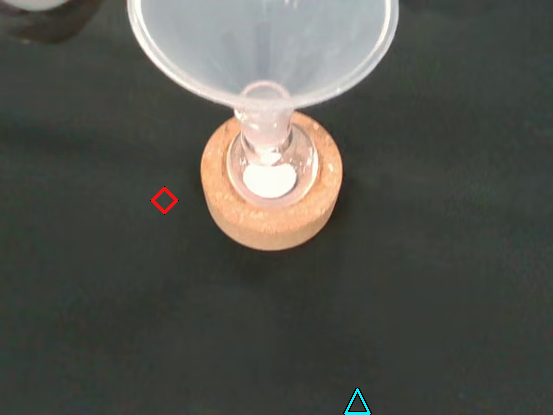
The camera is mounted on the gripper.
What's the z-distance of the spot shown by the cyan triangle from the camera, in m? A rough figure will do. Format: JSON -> {"value_m": 0.27}
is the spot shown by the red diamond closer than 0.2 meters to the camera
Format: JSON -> {"value": false}
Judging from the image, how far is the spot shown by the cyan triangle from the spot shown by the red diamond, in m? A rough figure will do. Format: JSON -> {"value_m": 0.16}
